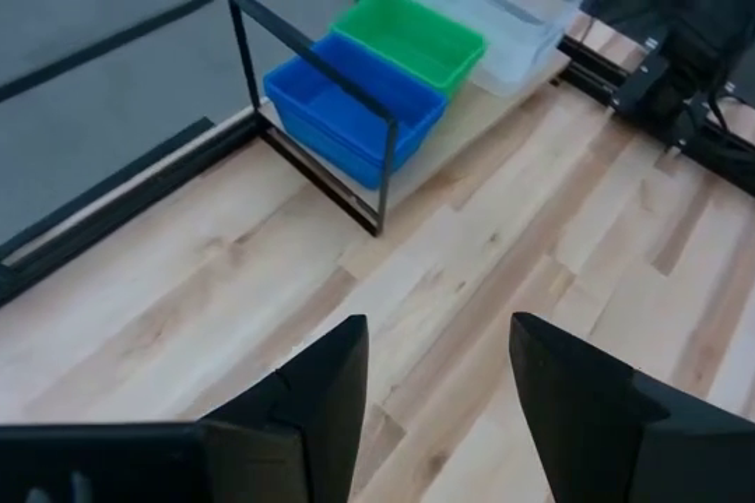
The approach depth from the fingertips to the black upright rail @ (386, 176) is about 31.8 cm.
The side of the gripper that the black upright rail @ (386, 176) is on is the left.
